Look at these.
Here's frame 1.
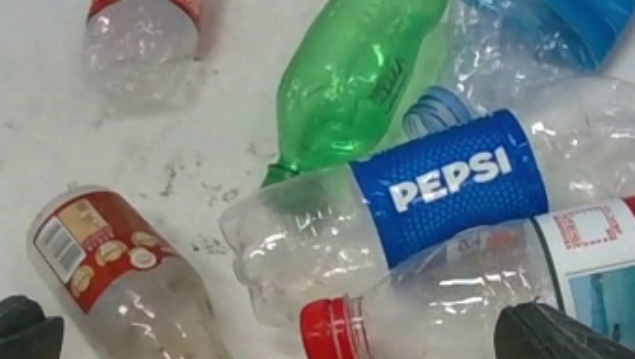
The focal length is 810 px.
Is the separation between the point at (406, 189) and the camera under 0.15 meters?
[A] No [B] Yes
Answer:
[A] No
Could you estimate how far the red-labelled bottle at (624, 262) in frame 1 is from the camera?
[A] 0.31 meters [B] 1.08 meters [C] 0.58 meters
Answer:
[A] 0.31 meters
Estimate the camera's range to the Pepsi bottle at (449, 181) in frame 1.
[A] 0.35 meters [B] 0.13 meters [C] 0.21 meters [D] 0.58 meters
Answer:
[A] 0.35 meters
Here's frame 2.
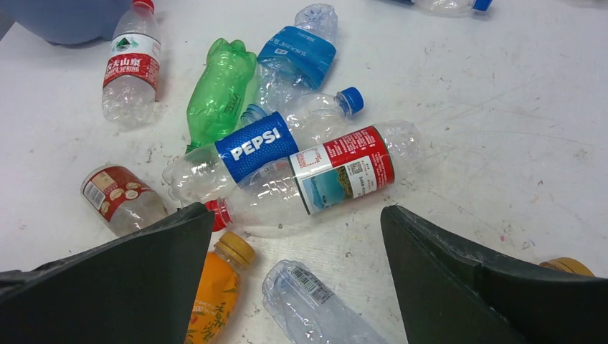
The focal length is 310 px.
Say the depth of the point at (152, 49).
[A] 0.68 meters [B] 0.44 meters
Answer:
[B] 0.44 meters
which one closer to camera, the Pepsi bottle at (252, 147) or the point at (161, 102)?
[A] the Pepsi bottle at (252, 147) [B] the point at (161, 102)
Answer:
[A] the Pepsi bottle at (252, 147)
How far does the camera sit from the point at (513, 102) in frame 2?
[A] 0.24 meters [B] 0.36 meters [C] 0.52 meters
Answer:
[B] 0.36 meters
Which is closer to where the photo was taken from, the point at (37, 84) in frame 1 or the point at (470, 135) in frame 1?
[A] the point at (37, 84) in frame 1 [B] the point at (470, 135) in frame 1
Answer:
[B] the point at (470, 135) in frame 1
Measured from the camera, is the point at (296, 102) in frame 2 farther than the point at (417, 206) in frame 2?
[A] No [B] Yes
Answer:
[B] Yes
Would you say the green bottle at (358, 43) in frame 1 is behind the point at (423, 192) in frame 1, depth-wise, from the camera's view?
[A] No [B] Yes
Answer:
[B] Yes
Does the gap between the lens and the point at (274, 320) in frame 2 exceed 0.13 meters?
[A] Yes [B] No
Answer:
[A] Yes
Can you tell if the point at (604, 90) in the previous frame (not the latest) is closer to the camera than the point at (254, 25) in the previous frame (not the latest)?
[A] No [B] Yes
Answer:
[B] Yes
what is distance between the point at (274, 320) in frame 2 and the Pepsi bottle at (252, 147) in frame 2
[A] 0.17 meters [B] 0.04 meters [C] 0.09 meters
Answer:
[A] 0.17 meters
